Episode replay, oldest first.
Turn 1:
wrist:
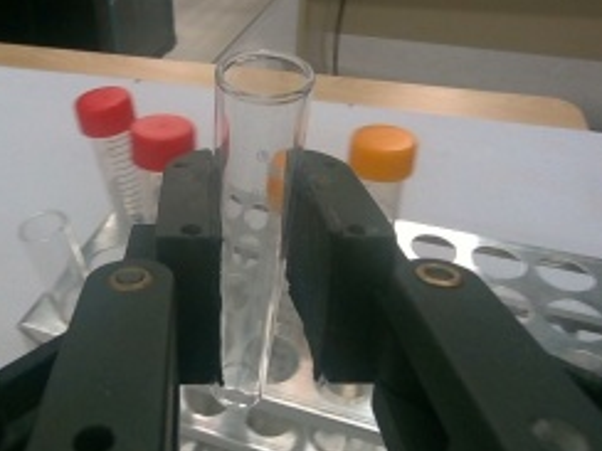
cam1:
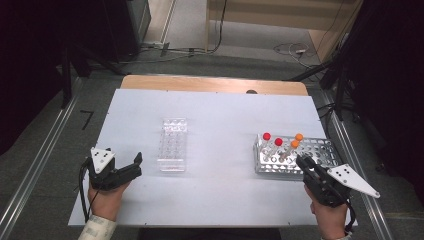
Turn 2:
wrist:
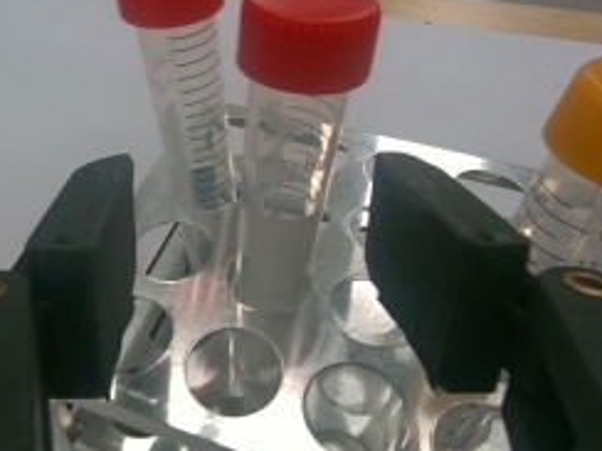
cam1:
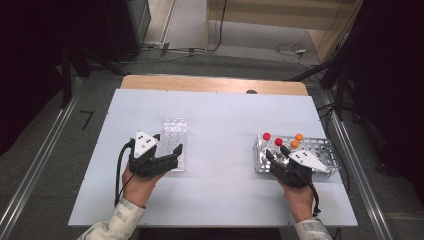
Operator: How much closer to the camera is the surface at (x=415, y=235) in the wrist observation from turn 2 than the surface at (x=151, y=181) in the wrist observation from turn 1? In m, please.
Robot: 0.082 meters
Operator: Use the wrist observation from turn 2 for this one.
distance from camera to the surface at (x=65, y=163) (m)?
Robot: approx. 0.244 meters
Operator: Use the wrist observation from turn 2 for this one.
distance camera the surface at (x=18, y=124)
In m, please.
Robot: approx. 0.261 meters
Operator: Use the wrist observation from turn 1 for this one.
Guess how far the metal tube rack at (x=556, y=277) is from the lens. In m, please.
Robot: approx. 0.224 meters
